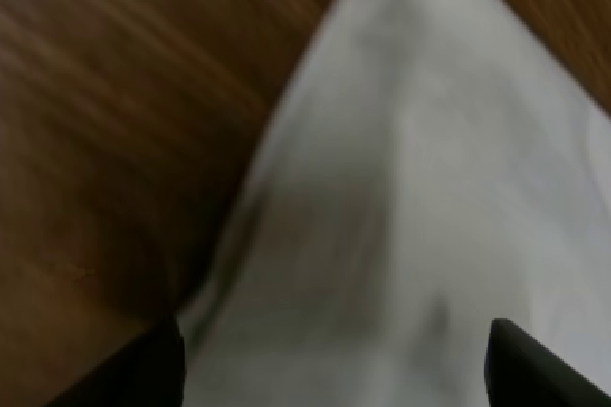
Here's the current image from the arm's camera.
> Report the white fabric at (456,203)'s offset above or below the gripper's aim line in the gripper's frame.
3 millimeters up
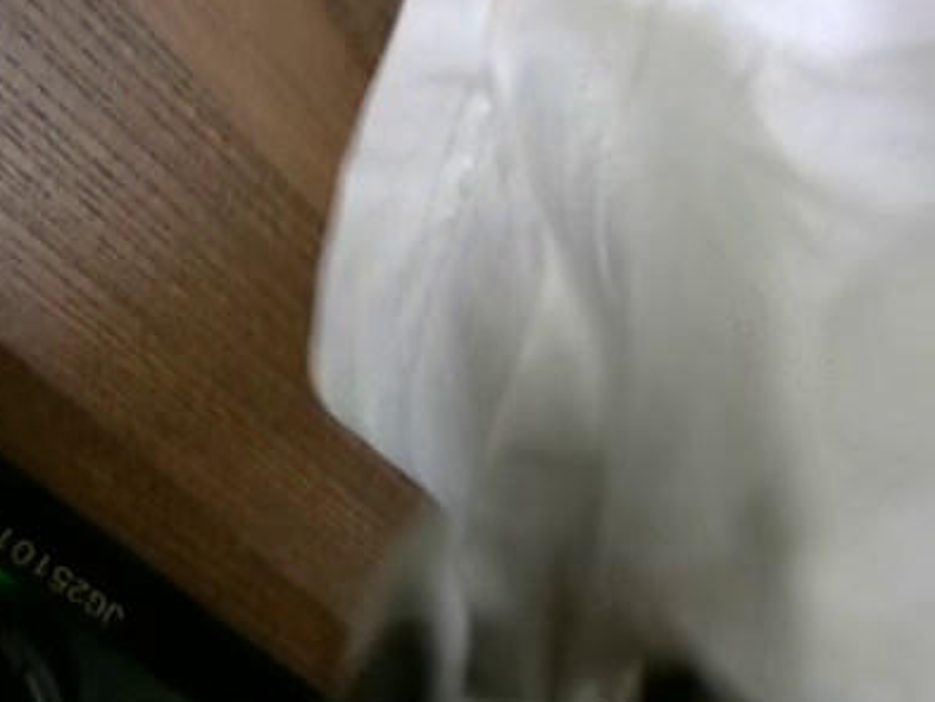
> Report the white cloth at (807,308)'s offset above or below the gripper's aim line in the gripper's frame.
15 millimeters up
